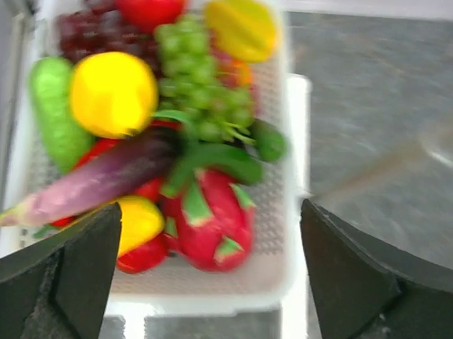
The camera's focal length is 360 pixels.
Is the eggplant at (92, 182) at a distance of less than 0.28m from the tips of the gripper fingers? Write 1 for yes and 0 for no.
1
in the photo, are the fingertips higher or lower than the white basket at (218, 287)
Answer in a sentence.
The fingertips are higher in the photo.
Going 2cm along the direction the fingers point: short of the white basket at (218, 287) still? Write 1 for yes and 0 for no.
1
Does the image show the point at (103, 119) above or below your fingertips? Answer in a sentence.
In the image, the point at (103, 119) is above the fingertips.
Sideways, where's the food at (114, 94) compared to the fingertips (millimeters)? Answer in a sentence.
Taken left-right from the claw, the food at (114, 94) is located 73mm to the left.
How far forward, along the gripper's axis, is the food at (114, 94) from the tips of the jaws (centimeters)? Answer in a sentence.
For the fingertips to be even with the food at (114, 94), the arm must advance 13.2cm.
